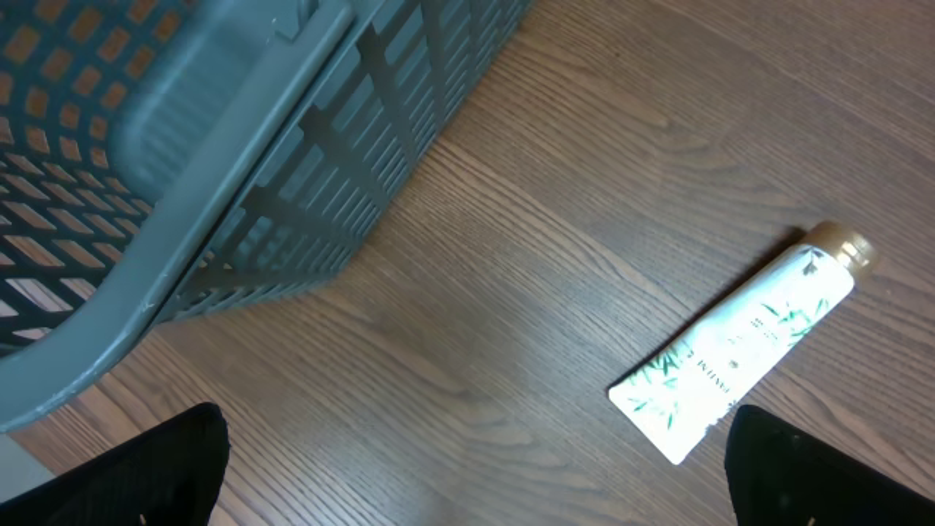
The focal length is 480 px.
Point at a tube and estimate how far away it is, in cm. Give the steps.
Pixel: (680, 393)
Endpoints: (640, 430), (845, 226)
Size in the image = √((845 - 640)² + (430 - 226)²) = 289 px
Physical size ≈ 21.6 cm
Depth = focal length × physical size / size in the image = 480 × 21.6 / 289 = 35.9 cm
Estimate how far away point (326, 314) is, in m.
0.40
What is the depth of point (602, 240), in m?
0.40
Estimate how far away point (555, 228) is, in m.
0.40
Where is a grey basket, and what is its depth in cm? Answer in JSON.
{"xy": [222, 124], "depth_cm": 14.0}
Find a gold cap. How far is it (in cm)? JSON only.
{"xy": [836, 238], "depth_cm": 34.5}
